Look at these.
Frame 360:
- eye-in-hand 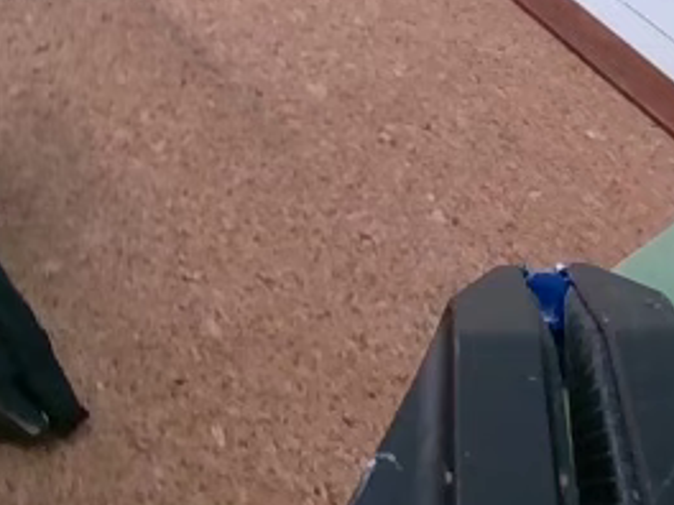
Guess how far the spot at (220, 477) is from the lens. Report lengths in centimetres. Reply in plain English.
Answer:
It's about 17.9 centimeters away.
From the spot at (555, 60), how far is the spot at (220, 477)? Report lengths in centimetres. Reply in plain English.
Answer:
It comes to 16.5 centimeters.
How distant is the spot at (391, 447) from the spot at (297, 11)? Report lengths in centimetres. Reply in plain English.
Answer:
Roughly 23.2 centimeters in a straight line.
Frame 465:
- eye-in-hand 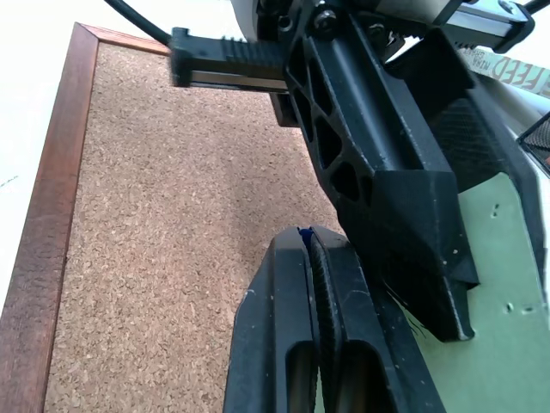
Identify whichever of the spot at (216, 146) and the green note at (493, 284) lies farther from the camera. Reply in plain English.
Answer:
That's the spot at (216, 146).
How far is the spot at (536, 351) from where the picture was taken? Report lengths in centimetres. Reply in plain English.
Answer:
The depth is 5.6 centimeters.
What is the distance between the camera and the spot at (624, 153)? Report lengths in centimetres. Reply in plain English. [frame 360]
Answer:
It's about 25.7 centimeters away.
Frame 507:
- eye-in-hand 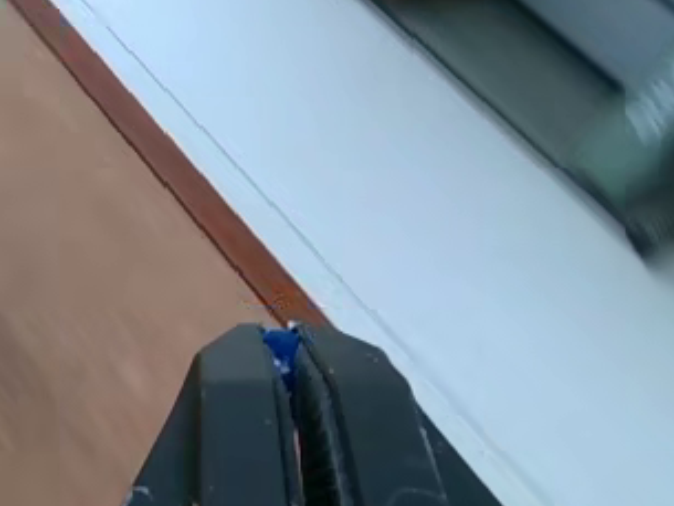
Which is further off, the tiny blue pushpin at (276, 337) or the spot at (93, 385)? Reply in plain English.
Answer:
I'd go with the spot at (93, 385).
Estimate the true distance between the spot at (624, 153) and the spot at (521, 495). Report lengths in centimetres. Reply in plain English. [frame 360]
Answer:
Around 20.8 centimeters.
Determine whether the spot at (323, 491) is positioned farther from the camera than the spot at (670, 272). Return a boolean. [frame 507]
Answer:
false
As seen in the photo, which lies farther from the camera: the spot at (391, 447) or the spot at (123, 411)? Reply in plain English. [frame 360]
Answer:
the spot at (123, 411)
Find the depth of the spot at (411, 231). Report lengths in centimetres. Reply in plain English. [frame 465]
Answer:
Looks like 6.5 centimeters.
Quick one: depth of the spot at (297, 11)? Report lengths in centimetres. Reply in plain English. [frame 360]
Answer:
28.7 centimeters.
